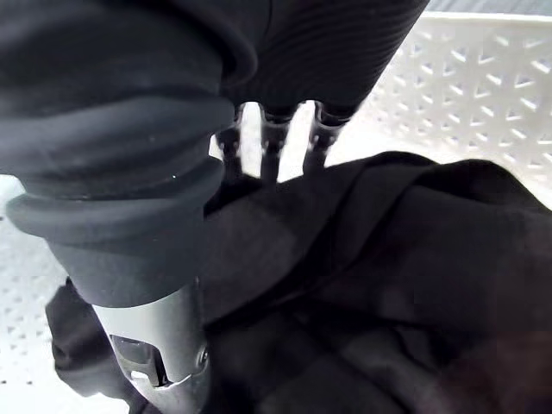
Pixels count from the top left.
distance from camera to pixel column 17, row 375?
Roughly 17.4 centimetres from the viewpoint.
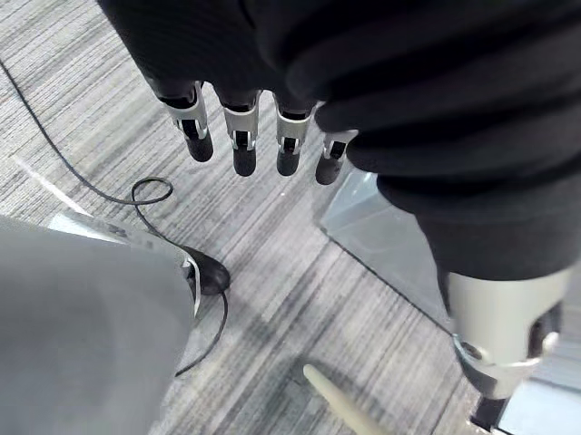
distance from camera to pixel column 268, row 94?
Roughly 61.0 centimetres from the viewpoint.
